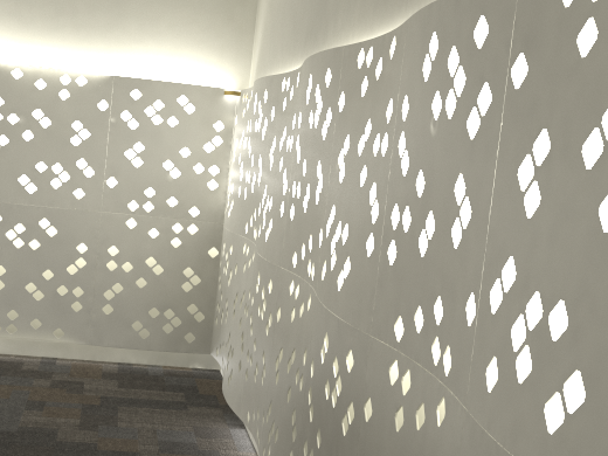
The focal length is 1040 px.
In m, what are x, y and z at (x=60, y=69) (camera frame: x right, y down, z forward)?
(-1.15, -0.75, 4.90)

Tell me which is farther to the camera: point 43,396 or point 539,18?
point 43,396

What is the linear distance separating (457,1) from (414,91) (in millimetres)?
273

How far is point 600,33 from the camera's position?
1.29 metres

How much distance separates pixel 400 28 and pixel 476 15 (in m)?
0.55

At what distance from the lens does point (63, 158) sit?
4905 mm

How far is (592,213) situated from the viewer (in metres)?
1.23

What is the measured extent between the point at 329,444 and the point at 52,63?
125 inches

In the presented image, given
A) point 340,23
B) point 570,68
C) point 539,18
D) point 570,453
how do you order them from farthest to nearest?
point 340,23 → point 539,18 → point 570,68 → point 570,453

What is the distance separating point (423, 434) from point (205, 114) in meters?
3.40

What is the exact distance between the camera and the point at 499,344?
144 centimetres

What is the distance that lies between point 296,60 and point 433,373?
2234 millimetres

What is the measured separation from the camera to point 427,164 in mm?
1875

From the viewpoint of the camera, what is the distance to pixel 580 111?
1303 millimetres

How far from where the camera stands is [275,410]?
10.3ft

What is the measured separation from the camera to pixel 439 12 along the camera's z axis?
6.02 ft

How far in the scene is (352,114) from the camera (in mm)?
2556

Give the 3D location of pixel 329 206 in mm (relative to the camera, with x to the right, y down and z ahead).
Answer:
(64, -55, 2677)

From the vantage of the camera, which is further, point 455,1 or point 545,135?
point 455,1

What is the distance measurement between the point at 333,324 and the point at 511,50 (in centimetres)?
103

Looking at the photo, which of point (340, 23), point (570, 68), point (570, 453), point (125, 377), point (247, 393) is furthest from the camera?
point (125, 377)

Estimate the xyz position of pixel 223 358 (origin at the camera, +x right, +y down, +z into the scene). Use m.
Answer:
(-0.36, 0.59, 4.67)

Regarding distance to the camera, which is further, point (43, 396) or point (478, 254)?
point (43, 396)
